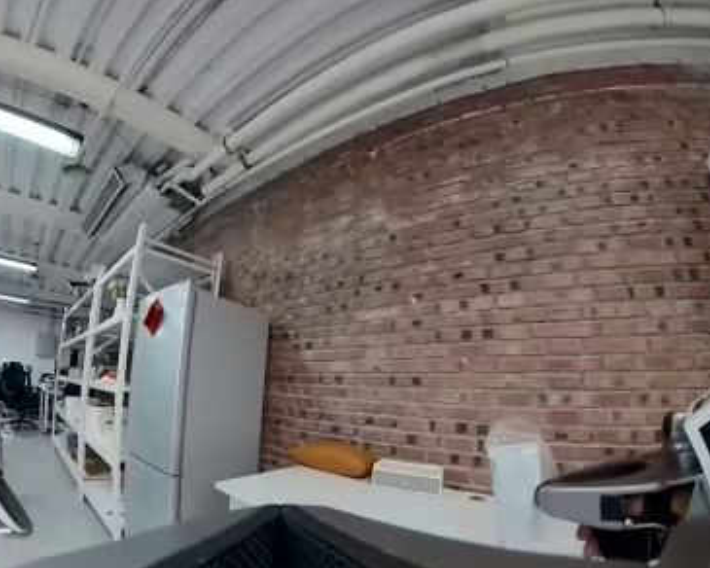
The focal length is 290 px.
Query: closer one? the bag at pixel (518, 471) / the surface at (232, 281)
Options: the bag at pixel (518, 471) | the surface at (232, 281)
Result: the bag at pixel (518, 471)
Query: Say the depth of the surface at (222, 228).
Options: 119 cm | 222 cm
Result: 222 cm
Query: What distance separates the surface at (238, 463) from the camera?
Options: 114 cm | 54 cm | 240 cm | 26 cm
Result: 114 cm
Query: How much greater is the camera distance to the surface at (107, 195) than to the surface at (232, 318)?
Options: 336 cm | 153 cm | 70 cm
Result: 70 cm
